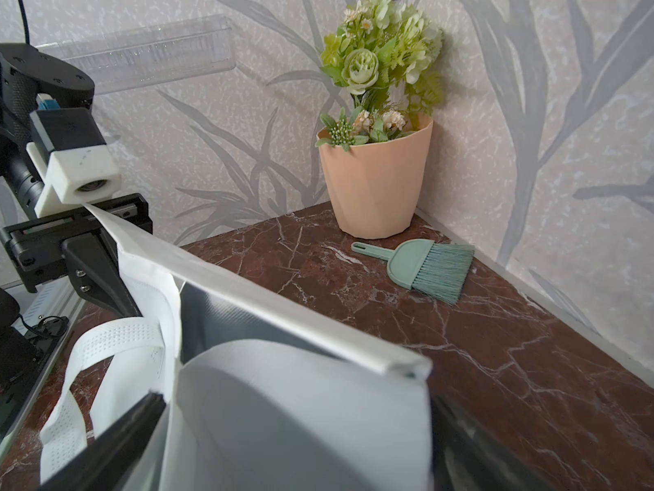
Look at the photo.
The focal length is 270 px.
depth reading for the surface at (320, 95):
0.658 metres
more remote of the surface at (299, 181) and the surface at (424, 273):
The surface at (299, 181)
the surface at (463, 78) camera distance:
0.467 metres
